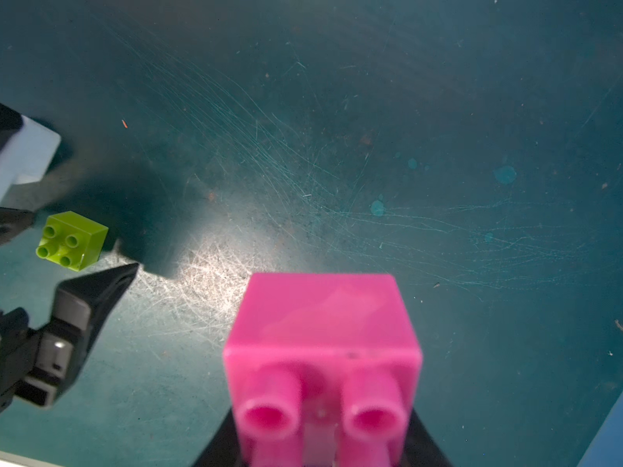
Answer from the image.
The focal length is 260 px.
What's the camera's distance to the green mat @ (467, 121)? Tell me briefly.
The green mat @ (467, 121) is at a depth of 22cm.

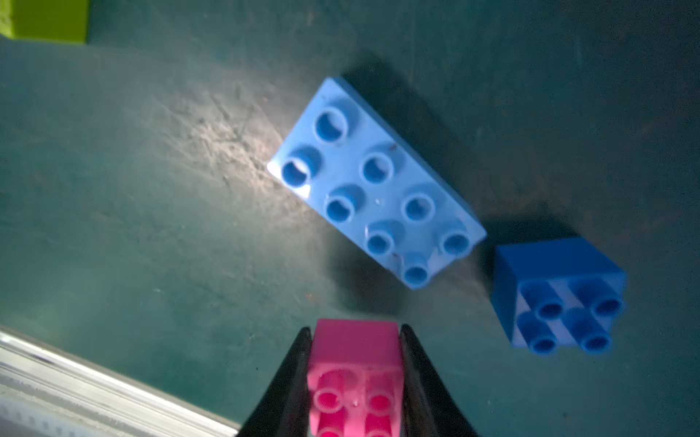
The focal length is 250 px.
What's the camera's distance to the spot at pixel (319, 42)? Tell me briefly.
The spot at pixel (319, 42) is at a depth of 8cm.

